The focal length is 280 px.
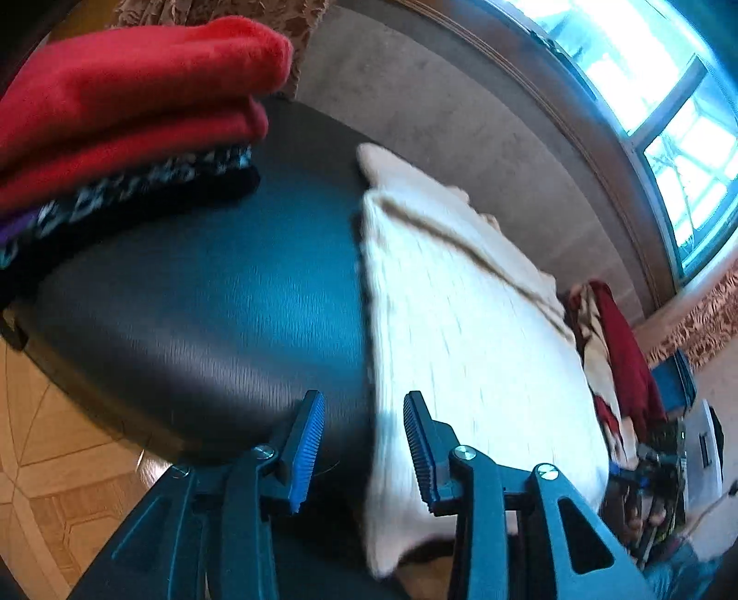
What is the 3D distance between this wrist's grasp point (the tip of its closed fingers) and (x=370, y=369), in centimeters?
3.7

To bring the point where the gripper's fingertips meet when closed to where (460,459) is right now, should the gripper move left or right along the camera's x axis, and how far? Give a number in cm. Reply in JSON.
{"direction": "right", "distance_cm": 2.8}

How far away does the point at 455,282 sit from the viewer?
26.2 cm

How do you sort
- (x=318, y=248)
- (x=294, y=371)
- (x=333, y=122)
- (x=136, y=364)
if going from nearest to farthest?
1. (x=136, y=364)
2. (x=294, y=371)
3. (x=318, y=248)
4. (x=333, y=122)

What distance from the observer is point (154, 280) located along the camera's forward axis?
0.123m

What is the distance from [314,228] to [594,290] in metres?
0.752

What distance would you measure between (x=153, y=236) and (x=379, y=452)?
18.1 cm

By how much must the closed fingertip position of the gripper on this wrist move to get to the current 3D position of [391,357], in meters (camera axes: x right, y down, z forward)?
(0.016, -0.012, 0.037)

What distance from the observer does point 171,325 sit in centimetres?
11.8

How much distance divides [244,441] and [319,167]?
28.6cm

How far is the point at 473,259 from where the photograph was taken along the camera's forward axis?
32.6 centimetres

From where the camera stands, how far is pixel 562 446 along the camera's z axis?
22.5 cm

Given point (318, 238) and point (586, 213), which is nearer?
point (318, 238)

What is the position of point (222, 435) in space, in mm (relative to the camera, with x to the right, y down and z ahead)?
(-67, 55, 114)

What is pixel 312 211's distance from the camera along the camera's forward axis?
23.1cm

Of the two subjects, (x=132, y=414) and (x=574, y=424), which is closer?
(x=132, y=414)

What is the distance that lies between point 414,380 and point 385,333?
0.112 ft

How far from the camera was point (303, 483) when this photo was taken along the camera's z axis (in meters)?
0.071

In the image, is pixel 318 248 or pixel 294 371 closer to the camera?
pixel 294 371

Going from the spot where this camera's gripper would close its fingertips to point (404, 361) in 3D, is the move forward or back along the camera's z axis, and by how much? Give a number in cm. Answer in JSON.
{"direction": "forward", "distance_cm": 4.0}

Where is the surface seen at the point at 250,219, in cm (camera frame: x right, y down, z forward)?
(-8.2, -7.1, 18.6)

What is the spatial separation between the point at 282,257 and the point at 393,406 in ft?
0.388

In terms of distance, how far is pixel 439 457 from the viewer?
76mm

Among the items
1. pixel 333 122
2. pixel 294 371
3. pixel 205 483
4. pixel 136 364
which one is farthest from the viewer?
pixel 333 122

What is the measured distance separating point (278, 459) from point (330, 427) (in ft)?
0.214

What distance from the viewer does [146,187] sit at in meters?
0.121

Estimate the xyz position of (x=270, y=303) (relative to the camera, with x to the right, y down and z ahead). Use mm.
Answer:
(-54, -8, 158)
